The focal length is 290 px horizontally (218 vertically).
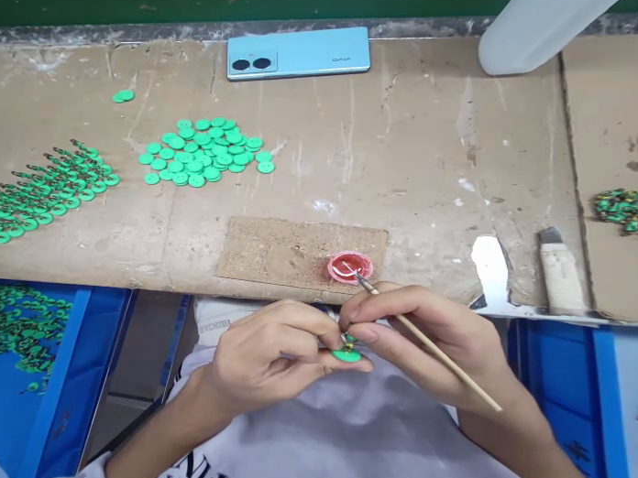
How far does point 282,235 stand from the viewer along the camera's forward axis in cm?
29.8

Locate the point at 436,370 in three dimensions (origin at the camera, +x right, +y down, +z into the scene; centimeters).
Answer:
(6.4, 9.9, 18.0)

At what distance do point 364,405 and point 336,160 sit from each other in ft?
1.134

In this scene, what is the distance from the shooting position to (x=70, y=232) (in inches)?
10.87

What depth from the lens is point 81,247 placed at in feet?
0.899

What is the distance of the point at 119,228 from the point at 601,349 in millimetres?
607

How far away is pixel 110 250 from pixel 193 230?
96mm

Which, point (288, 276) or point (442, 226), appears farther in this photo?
point (442, 226)

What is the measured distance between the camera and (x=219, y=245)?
291 millimetres

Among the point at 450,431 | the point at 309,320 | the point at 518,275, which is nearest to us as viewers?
the point at 309,320

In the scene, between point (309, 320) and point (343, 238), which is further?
point (343, 238)

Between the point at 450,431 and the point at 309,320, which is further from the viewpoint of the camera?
the point at 450,431

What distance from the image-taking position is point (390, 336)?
0.180 metres

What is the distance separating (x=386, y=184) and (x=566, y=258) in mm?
183

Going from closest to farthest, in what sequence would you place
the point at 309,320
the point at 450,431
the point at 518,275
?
the point at 309,320 < the point at 450,431 < the point at 518,275

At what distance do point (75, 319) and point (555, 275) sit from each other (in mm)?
558

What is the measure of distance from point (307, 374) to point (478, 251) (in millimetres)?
231

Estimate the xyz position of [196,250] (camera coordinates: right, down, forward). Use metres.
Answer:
(-0.129, 0.016, 0.287)

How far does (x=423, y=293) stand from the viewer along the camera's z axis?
0.178 m

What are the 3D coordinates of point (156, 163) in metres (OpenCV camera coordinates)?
(-0.181, -0.113, 0.298)

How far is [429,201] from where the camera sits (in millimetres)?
326

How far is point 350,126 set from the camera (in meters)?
0.336

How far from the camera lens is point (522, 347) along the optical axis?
0.543 metres
